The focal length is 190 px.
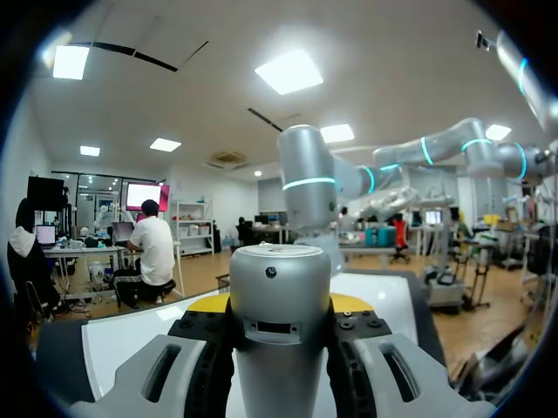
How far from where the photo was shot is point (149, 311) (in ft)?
1.120

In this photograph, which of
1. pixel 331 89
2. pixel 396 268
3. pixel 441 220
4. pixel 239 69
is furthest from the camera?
pixel 441 220

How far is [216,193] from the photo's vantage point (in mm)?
5435

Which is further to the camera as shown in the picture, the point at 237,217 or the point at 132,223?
the point at 237,217

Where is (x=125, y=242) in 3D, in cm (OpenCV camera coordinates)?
(-177.8, 30.5, 150.4)

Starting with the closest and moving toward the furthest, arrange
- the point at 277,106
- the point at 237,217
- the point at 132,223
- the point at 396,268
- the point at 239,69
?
the point at 239,69
the point at 132,223
the point at 277,106
the point at 396,268
the point at 237,217

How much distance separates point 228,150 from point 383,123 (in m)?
3.304

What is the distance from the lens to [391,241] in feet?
4.982

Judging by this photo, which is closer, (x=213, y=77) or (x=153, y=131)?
(x=213, y=77)

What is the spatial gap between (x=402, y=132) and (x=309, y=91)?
2131 millimetres

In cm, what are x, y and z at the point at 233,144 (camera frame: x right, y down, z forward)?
(-108.5, -152.2, 367.6)

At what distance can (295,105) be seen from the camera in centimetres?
236.6

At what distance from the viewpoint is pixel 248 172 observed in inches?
217.95

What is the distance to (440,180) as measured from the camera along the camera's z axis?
11.252ft

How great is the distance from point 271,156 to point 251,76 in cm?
280.2

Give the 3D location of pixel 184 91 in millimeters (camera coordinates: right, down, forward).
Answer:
(-1300, -1636, 1751)

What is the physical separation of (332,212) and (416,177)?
5.096m

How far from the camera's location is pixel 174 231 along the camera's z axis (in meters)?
4.292

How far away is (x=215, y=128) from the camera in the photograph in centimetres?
288.4

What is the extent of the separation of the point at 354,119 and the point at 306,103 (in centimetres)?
93.3

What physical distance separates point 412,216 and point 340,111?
10.686 ft

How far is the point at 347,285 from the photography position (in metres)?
0.616

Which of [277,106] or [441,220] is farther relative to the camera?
[441,220]
